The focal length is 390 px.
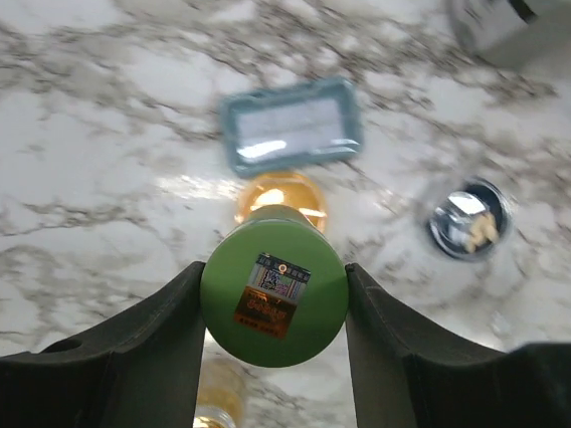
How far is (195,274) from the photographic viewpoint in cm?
13.0

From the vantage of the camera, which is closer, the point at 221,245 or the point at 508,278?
the point at 221,245

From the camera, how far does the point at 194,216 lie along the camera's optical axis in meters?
0.343

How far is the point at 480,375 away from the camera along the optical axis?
0.140ft

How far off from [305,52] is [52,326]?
32.3 centimetres

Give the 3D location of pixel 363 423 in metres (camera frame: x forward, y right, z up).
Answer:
(0.111, 0.023, -0.061)

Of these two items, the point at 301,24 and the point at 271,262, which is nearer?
the point at 271,262

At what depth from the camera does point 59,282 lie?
33.7 cm

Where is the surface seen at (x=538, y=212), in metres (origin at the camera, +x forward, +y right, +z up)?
(0.357, 0.235, 0.001)

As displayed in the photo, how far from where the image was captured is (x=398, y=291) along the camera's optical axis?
34.9cm

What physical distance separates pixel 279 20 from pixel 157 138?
150 mm

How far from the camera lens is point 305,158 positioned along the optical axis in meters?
0.336

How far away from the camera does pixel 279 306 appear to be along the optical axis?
127 mm

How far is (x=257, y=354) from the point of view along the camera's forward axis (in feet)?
0.422

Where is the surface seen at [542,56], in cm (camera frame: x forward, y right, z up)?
(36.1, 24.0, 14.7)

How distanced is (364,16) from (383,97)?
76 mm

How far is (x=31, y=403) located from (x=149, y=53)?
13.72 inches

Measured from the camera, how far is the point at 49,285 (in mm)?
337

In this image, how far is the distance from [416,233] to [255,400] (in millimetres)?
205

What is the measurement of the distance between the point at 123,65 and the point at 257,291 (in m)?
0.297

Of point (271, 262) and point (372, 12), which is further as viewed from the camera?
point (372, 12)
